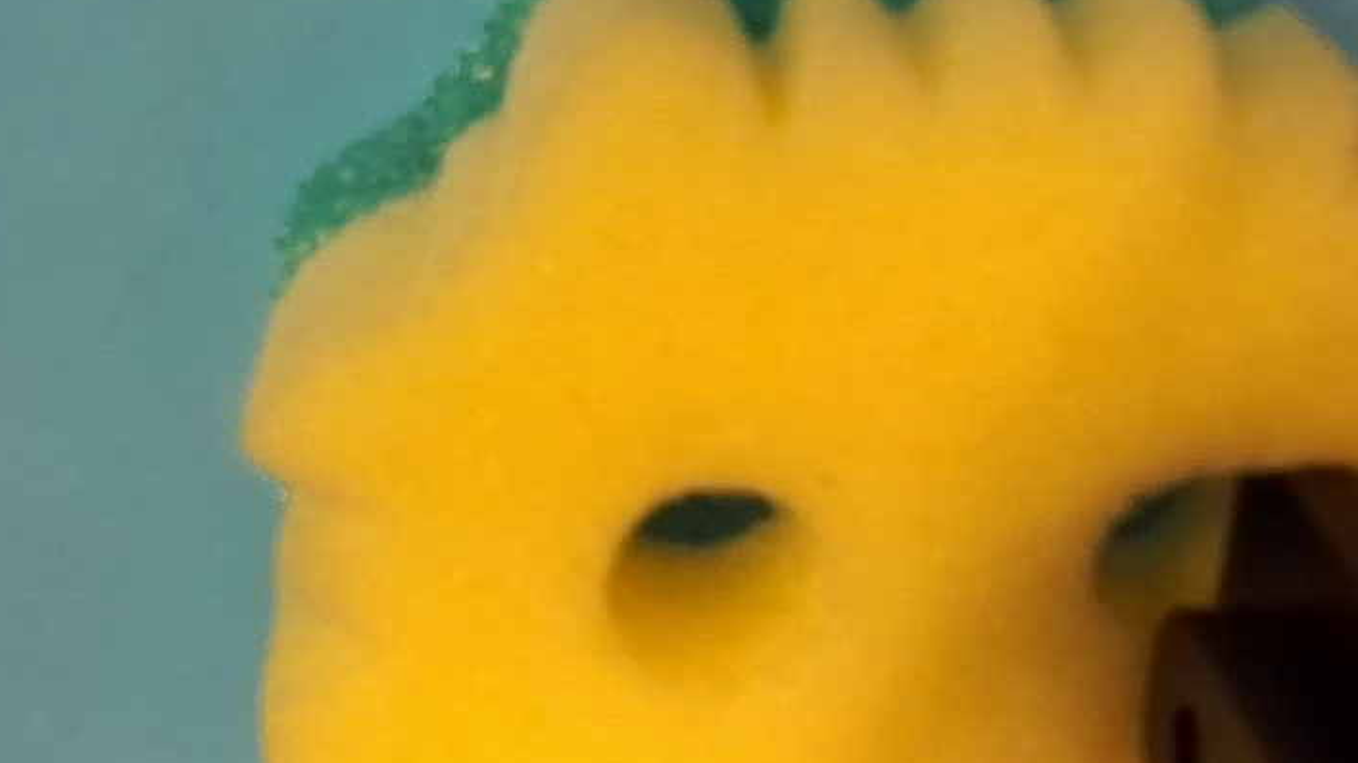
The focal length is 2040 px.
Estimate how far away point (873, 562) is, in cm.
14.7
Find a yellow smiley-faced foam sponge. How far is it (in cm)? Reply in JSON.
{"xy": [784, 335], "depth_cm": 13.7}
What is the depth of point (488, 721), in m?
0.151
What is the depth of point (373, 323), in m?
0.136
